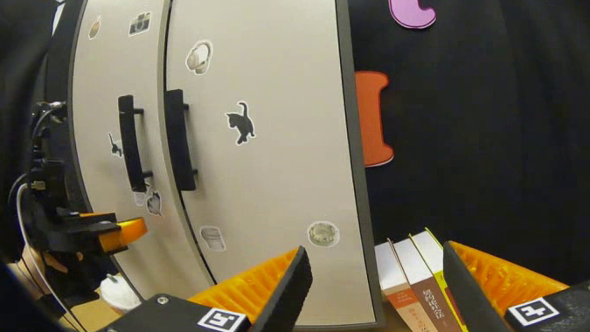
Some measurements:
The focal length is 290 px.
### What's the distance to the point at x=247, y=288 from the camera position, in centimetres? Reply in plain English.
Somewhere near 11.7 centimetres.

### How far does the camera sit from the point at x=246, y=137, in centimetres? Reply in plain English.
Roughly 36.0 centimetres from the viewpoint.

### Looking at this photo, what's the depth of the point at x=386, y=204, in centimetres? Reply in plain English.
81.8 centimetres from the camera.

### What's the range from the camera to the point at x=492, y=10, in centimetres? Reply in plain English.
64.5 centimetres from the camera.

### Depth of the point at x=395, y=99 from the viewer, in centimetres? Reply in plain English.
It's roughly 74.6 centimetres from the lens.

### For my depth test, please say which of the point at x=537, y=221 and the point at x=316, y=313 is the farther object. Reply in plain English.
Looks like the point at x=537, y=221.

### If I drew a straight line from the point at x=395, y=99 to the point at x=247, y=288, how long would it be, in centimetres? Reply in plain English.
75.9 centimetres or so.

